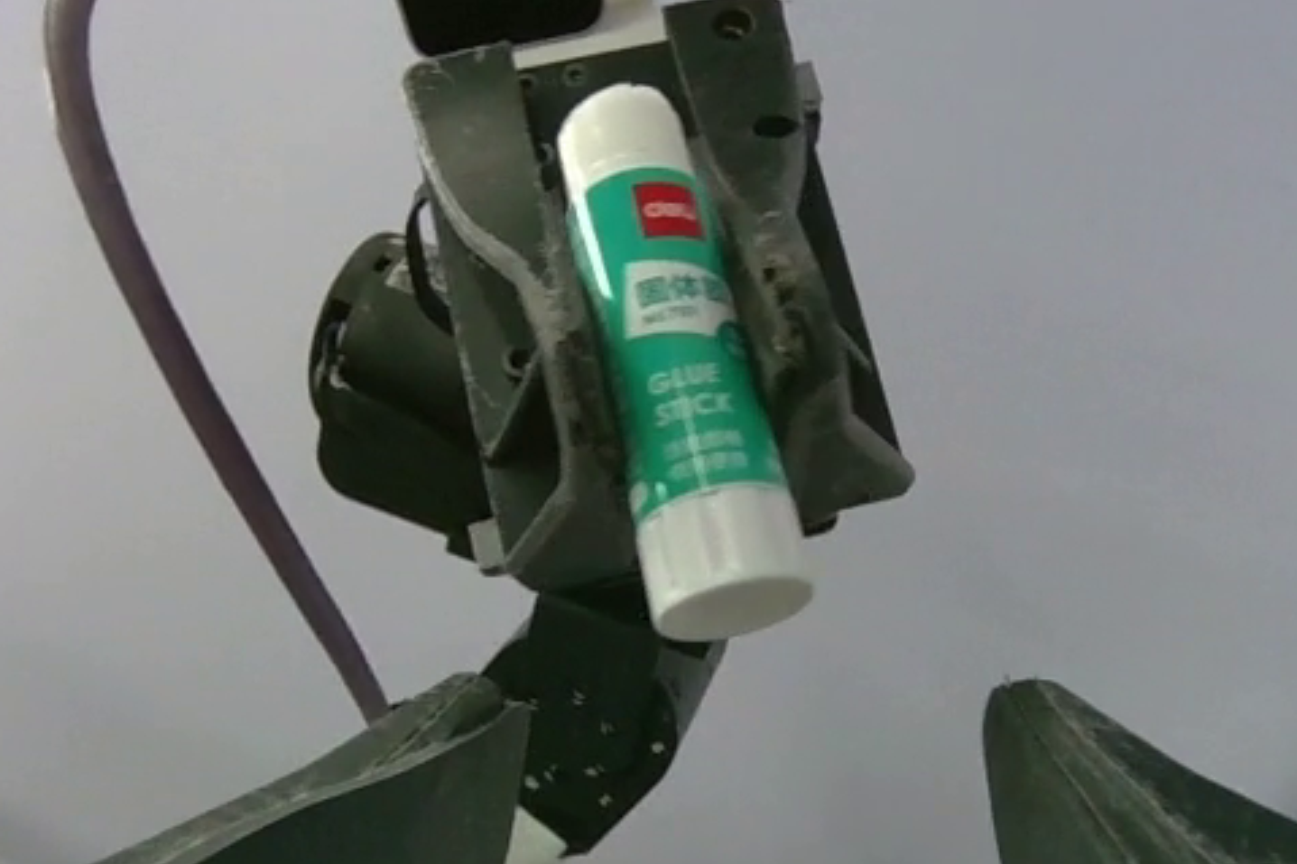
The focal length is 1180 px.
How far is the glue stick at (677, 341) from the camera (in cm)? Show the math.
True size ~ 7.4 cm
Edge pixels: (624, 84), (739, 635)
Size in the image = sqrt((739 - 624)**2 + (635 - 84)**2) = 563 px
Depth = focal length * true size / size in the image = 1180 * 7.4 / 563 = 15.5 cm
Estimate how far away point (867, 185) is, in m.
0.684
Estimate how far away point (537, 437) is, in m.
0.199
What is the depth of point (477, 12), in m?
0.245
